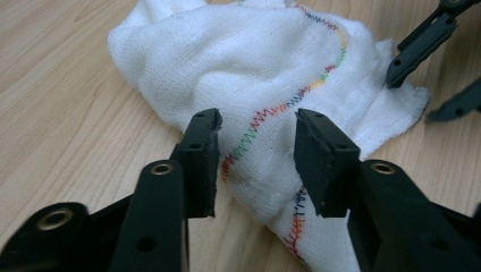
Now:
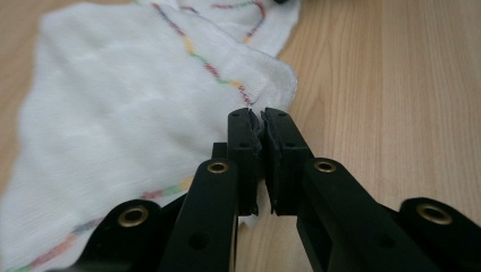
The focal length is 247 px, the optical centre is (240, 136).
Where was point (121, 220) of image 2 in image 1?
on the gripper
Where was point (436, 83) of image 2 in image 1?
out of view
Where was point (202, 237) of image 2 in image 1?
on the gripper
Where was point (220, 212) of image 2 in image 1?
on the gripper
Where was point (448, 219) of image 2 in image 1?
on the gripper
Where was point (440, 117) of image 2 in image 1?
out of view
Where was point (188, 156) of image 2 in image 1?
hidden
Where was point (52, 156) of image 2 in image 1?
hidden
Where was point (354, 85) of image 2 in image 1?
out of view
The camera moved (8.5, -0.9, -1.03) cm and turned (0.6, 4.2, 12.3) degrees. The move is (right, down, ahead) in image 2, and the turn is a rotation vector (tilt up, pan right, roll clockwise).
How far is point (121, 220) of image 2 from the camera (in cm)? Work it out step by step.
Same point in image 1: it moves with the camera, so can't triangulate
Depth by eye ≈ 5.8 cm
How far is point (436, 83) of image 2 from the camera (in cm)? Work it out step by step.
Same point in image 1: out of view, so can't triangulate
Depth by eye ≈ 16.2 cm
